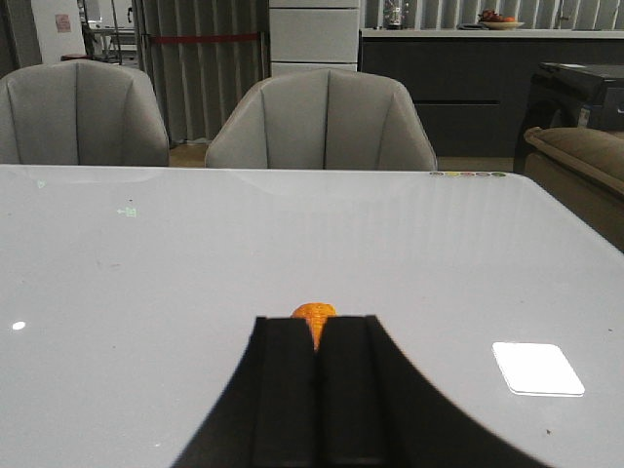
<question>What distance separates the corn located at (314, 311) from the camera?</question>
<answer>39.1 centimetres</answer>
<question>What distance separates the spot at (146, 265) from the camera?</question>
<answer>55.4 centimetres</answer>
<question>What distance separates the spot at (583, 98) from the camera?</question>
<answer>170.8 centimetres</answer>
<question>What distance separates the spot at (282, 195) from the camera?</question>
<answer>78.2 centimetres</answer>
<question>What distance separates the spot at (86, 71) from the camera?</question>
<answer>116.1 centimetres</answer>
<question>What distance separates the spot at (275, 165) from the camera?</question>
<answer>104.3 centimetres</answer>
